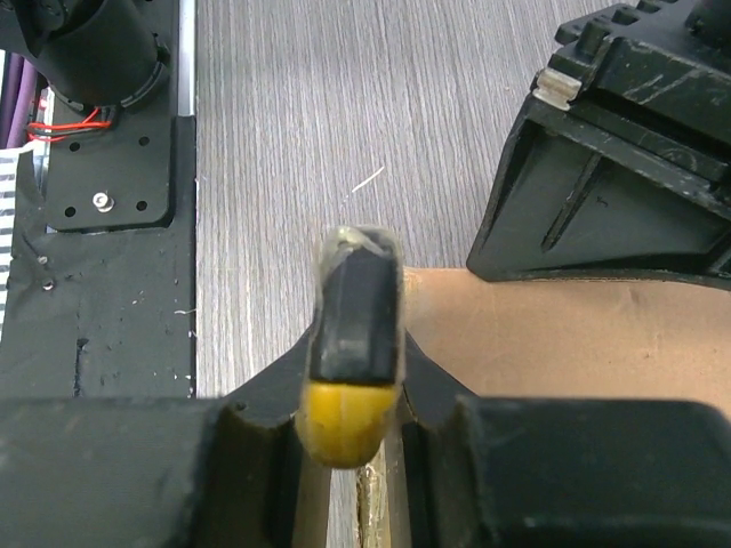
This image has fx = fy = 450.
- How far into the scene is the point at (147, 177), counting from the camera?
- About 10.0 in from the camera.
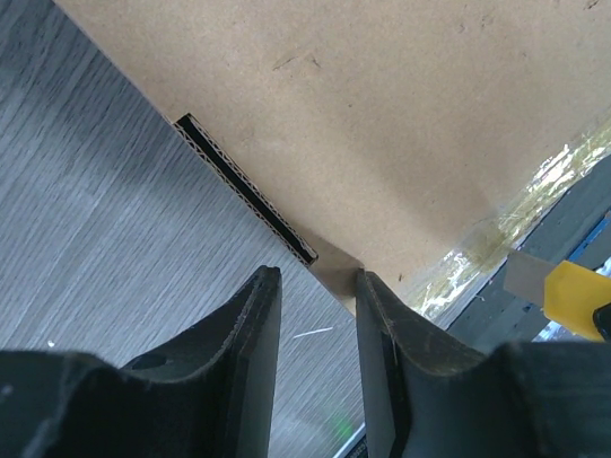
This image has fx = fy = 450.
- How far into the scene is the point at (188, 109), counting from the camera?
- About 3.9 in from the camera.
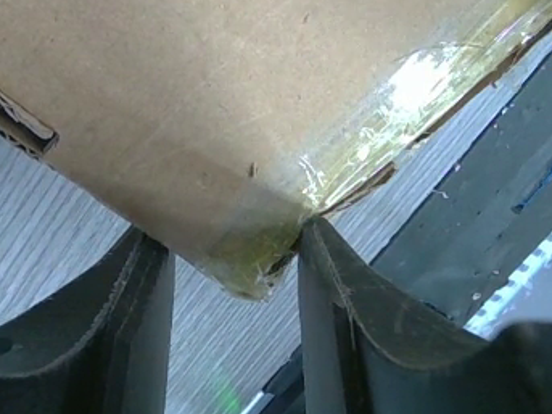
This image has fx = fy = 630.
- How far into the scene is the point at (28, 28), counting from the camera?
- About 3.2 in from the camera.
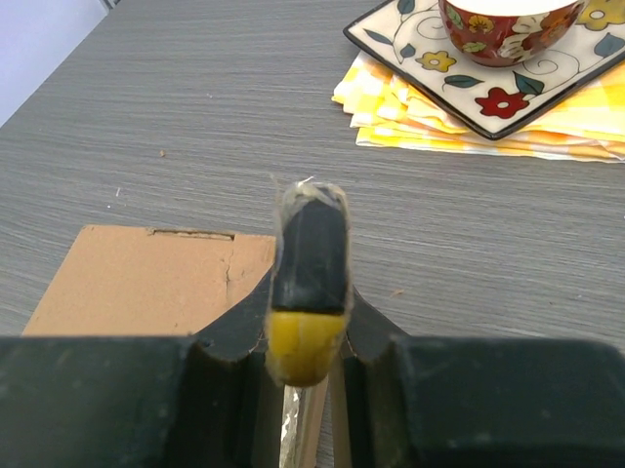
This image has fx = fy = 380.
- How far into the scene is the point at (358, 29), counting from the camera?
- About 15.3 in from the camera.
